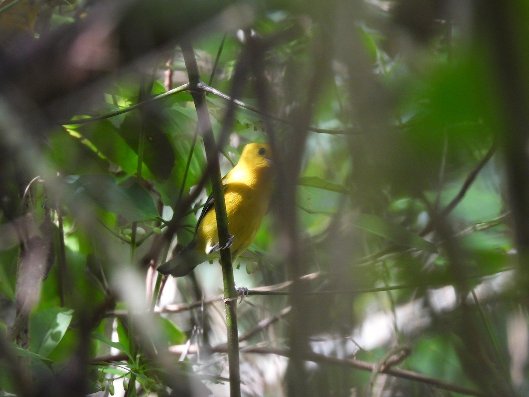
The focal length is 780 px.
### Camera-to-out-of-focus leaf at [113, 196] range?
The scene depth at the out-of-focus leaf at [113, 196] is 52.5 cm.

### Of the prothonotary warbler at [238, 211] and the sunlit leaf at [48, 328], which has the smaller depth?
Looking at the prothonotary warbler at [238, 211] and the sunlit leaf at [48, 328], what sits nearer the lens is the sunlit leaf.

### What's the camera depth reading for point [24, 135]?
The camera is separated from point [24, 135] by 37.4 cm.

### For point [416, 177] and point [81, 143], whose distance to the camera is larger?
Of point [416, 177] and point [81, 143], the more distant from the viewpoint is point [81, 143].

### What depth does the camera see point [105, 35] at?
The estimated depth of point [105, 35] from the camera is 35.3 cm.

